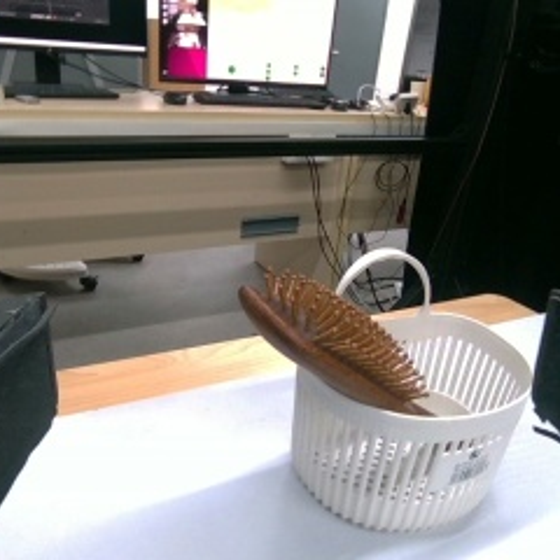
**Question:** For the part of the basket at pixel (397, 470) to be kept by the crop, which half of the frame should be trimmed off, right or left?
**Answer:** left

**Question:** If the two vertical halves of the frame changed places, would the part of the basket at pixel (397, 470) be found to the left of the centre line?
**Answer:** yes

